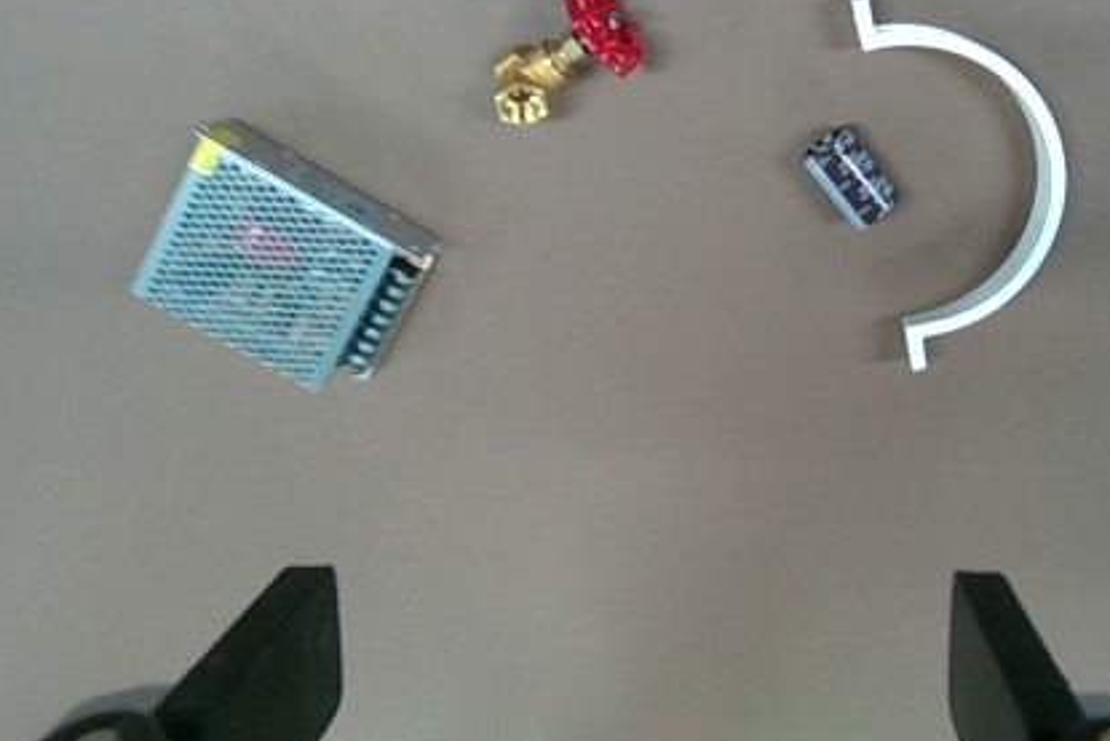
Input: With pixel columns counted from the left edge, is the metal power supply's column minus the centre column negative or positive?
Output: Negative
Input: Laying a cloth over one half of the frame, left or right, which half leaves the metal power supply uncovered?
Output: Right
